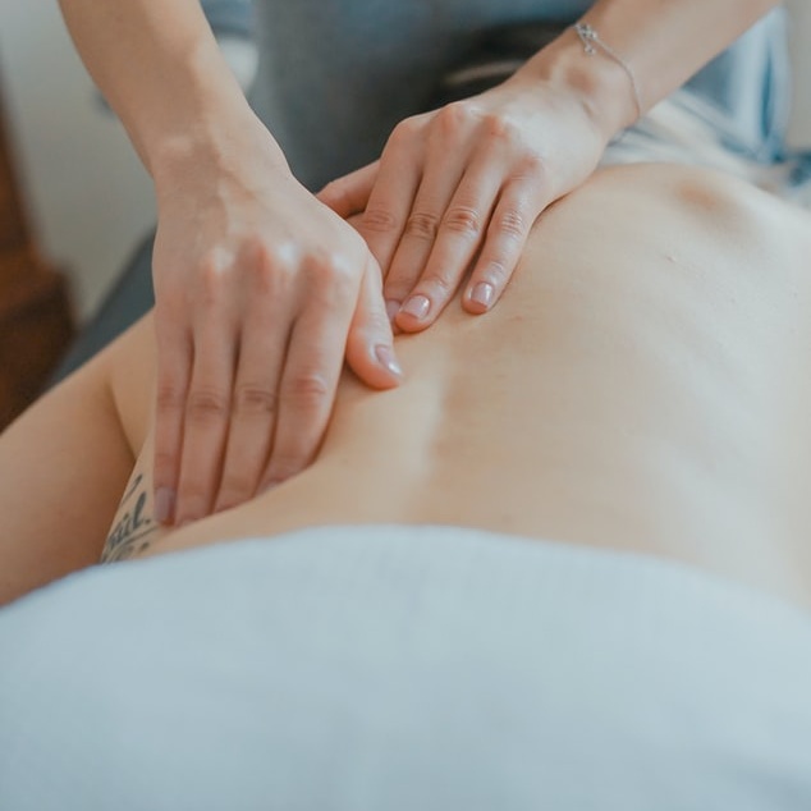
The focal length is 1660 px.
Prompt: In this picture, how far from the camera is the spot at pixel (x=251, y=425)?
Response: It's about 0.603 m away.

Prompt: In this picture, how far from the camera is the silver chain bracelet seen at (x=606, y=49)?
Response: It's about 0.819 m away.

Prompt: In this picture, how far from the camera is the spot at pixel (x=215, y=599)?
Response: It's about 0.482 m away.

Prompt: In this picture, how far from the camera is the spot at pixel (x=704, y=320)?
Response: It's about 0.617 m away.

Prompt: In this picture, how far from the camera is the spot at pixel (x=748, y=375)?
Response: It's about 0.606 m away.

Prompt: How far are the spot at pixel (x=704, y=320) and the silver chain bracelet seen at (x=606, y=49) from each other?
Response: Around 0.248 m.

